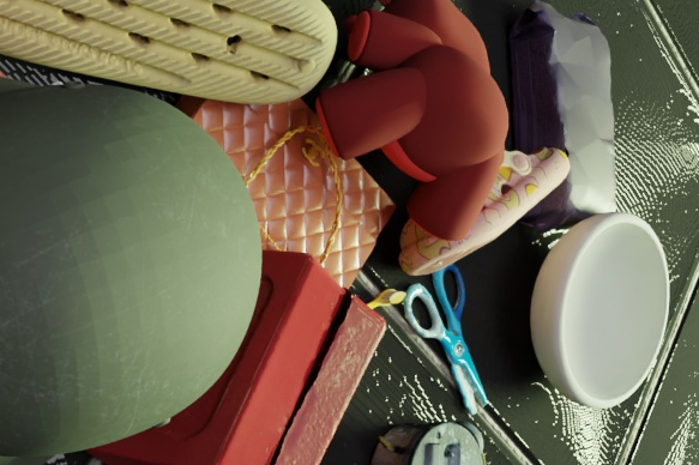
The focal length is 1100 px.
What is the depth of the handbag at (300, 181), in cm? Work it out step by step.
Edge pixels: (180, 98), (350, 285)
Actual size across the view ~ 17.6 cm
Size in the image = sqrt((350 - 180)**2 + (285 - 98)**2) = 253 px
Depth = focal length * actual size / size in the image = 1100 * 17.6 / 253 = 76.5 cm
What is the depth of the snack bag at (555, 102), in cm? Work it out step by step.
Edge pixels: (542, 1), (549, 230)
Actual size across the view ~ 20.8 cm
Size in the image = sqrt((549 - 542)**2 + (230 - 1)**2) = 229 px
Depth = focal length * actual size / size in the image = 1100 * 20.8 / 229 = 99.9 cm
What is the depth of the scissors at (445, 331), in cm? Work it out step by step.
Edge pixels: (442, 268), (471, 416)
Actual size across the view ~ 12.6 cm
Size in the image = sqrt((471 - 442)**2 + (416 - 268)**2) = 151 px
Depth = focal length * actual size / size in the image = 1100 * 12.6 / 151 = 91.8 cm
